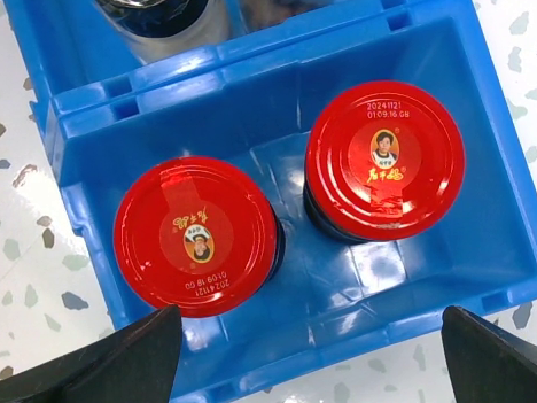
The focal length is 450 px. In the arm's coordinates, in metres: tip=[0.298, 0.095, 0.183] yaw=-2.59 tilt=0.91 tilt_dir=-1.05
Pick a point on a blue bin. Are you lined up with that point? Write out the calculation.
Blue bin: pixel (337, 302)
Spot straight below the gripper: (303, 297)
Gap right in the image ≈ 0.024 m
Gap up in the image ≈ -0.004 m
Image right, in the arm's axes = (cos(yaw), sin(yaw)) = (cos(-2.59), sin(-2.59)) = (-0.852, -0.524)
Image up, in the arm's axes = (-sin(yaw), cos(yaw)) = (0.524, -0.852)
Move = gap right * image right + gap up * image up = 0.024 * (-0.852, -0.524) + (-0.004) * (0.524, -0.852) = (-0.023, -0.009) m
Target = tip + move = (0.298, 0.095) + (-0.023, -0.009) = (0.275, 0.086) m
Distance to move = sqrt((-0.023)^2 + (-0.009)^2) = 0.025 m
Lined up (within 0.02 m)? 0.025 >= 0.02, so no
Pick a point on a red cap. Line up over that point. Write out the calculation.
Red cap: pixel (383, 153)
Spot straight below the gripper: (303, 297)
Gap right in the image ≈ 0.031 m
Gap up in the image ≈ 0.063 m
Image right, in the arm's axes = (cos(yaw), sin(yaw)) = (cos(-2.59), sin(-2.59)) = (-0.852, -0.524)
Image up, in the arm's axes = (-sin(yaw), cos(yaw)) = (0.524, -0.852)
Move = gap right * image right + gap up * image up = 0.031 * (-0.852, -0.524) + 0.063 * (0.524, -0.852) = (0.007, -0.070) m
Target = tip + move = (0.298, 0.095) + (0.007, -0.070) = (0.305, 0.025) m
Distance to move = sqrt(0.007^2 + (-0.070)^2) = 0.070 m
Already lined up (within 0.02 m)? 0.070 >= 0.02, so no
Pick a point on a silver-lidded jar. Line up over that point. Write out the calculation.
Silver-lidded jar: pixel (164, 17)
Spot straight below the gripper: (303, 297)
Gap right in the image ≈ -0.067 m
Gap up in the image ≈ 0.137 m
Image right, in the arm's axes = (cos(yaw), sin(yaw)) = (cos(-2.59), sin(-2.59)) = (-0.852, -0.524)
Image up, in the arm's axes = (-sin(yaw), cos(yaw)) = (0.524, -0.852)
Move = gap right * image right + gap up * image up = -0.067 * (-0.852, -0.524) + 0.137 * (0.524, -0.852) = (0.129, -0.082) m
Target = tip + move = (0.298, 0.095) + (0.129, -0.082) = (0.427, 0.013) m
Distance to move = sqrt(0.129^2 + (-0.082)^2) = 0.153 m
Already lined up (within 0.02 m)? 0.153 >= 0.02, so no
